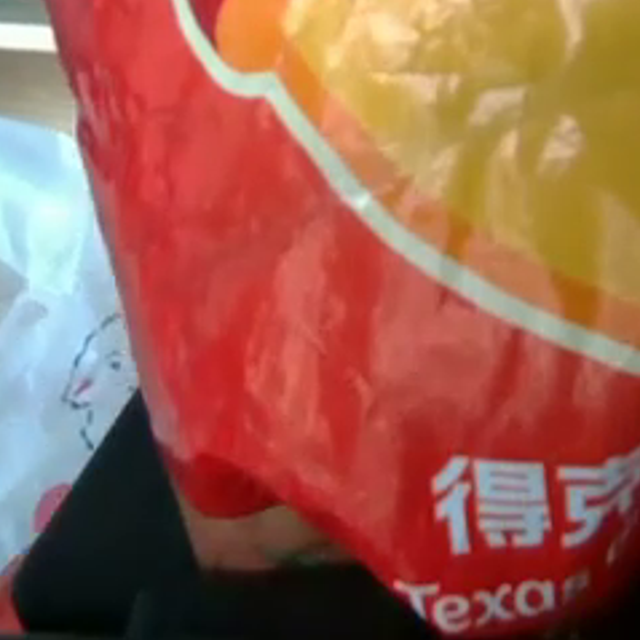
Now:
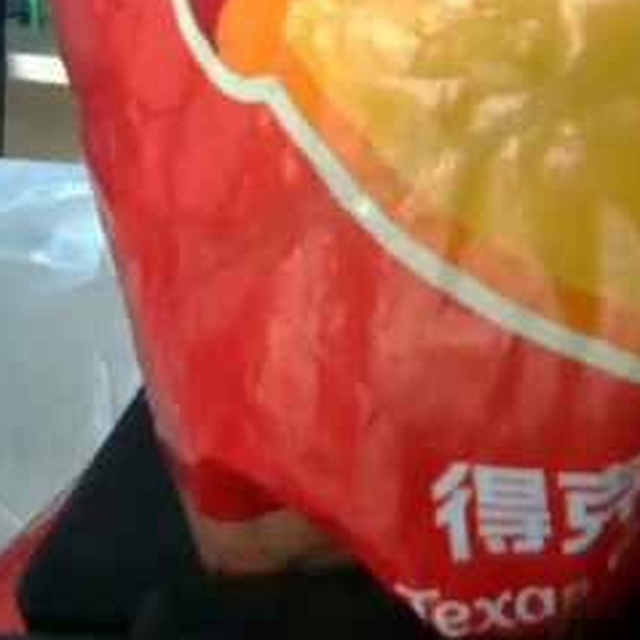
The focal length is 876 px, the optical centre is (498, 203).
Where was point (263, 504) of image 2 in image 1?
on the gripper
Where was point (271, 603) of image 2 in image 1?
on the gripper
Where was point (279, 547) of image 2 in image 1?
on the gripper
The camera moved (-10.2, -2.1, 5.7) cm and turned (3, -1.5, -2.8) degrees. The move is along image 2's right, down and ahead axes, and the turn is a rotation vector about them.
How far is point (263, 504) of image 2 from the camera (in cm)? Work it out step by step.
In image 1: it moves with the camera, so can't triangulate
Estimated depth ≈ 6.1 cm
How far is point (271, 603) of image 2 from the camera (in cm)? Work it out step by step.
In image 1: it moves with the camera, so can't triangulate
Estimated depth ≈ 6.2 cm
